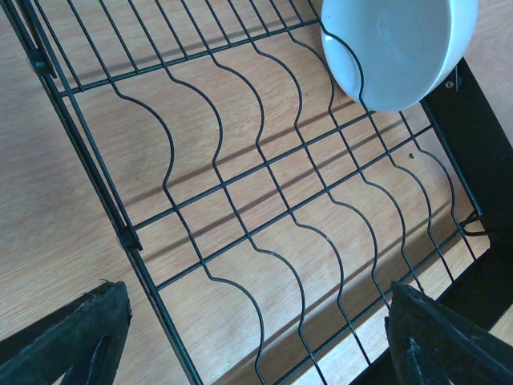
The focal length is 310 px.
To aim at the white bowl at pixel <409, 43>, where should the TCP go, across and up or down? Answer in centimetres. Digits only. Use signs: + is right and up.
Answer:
11.8, 6.9
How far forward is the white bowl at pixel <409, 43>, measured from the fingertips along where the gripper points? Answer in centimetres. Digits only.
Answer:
20.1
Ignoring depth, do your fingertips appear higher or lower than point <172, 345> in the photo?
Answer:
higher
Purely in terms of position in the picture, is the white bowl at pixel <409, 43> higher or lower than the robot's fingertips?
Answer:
higher
